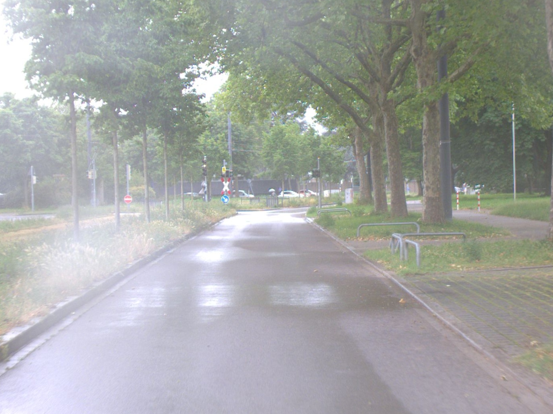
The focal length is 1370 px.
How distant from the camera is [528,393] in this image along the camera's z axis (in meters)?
10.2

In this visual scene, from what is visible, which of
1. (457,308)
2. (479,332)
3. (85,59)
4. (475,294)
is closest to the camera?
(479,332)

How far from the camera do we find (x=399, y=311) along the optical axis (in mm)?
16503

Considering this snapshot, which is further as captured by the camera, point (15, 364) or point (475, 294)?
point (475, 294)

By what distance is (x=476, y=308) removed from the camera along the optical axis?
16118mm

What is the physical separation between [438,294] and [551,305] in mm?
2187

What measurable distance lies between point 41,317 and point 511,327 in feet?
16.0

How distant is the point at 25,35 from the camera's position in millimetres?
24203

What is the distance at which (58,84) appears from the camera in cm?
2288

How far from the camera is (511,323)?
14550mm

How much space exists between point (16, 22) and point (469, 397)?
16916 mm

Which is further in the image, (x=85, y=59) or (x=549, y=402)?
(x=85, y=59)

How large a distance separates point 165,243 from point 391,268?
25.8ft

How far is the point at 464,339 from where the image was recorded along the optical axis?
1364cm

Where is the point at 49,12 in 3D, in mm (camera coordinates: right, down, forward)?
(-3787, -3232, 22890)

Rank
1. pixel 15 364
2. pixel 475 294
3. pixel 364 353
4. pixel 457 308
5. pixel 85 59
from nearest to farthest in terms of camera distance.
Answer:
pixel 15 364, pixel 364 353, pixel 457 308, pixel 475 294, pixel 85 59

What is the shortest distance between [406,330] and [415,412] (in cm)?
486

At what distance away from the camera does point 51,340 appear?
13339 mm

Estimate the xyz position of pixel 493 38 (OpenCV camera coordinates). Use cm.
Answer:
(507, -392, 3223)

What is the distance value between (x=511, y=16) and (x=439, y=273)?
13950mm

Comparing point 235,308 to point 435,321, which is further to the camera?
point 235,308

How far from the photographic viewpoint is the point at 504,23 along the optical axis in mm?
30139

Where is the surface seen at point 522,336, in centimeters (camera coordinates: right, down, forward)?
(242, 126, 1353)
